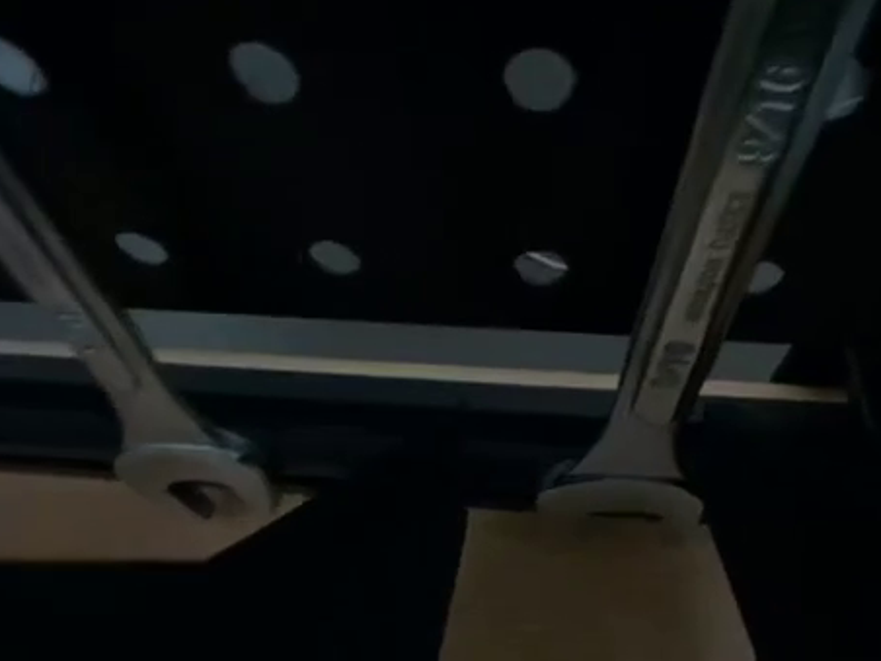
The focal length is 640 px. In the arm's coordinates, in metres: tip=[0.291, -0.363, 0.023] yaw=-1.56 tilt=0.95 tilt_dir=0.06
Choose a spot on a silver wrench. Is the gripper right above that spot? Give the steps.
Silver wrench: pixel (184, 463)
Going straight down, the gripper lands at: (584, 446)
Gap right in the image: about -0.071 m
Gap up in the image: about -0.005 m
Image right, in the arm's axes = (cos(yaw), sin(yaw)) = (cos(-1.56), sin(-1.56)) = (0.011, -1.000)
Image up, in the arm's axes = (-sin(yaw), cos(yaw)) = (1.000, 0.011)
Move = gap right * image right + gap up * image up = -0.071 * (0.011, -1.000) + (-0.005) * (1.000, 0.011) = (-0.006, 0.071) m
Goal = tip + move = (0.291, -0.363) + (-0.006, 0.071) = (0.285, -0.292) m
Length of the move = sqrt((-0.006)^2 + 0.071^2) = 0.071 m
Lined up (within 0.02 m)? 0.071 >= 0.02, so no
